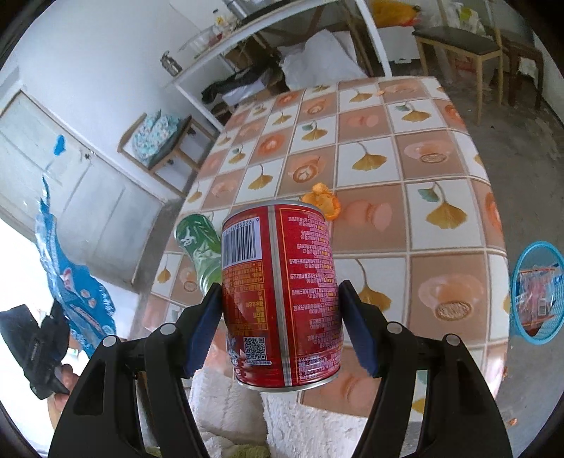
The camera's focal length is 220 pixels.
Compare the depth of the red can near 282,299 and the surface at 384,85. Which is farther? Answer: The surface at 384,85
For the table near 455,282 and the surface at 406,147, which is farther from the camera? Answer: The surface at 406,147
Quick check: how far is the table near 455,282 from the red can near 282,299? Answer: 18.9 centimetres
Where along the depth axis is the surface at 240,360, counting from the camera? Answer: 8.7 centimetres
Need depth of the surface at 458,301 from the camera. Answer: 14.9 centimetres
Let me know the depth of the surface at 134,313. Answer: 132.9 centimetres
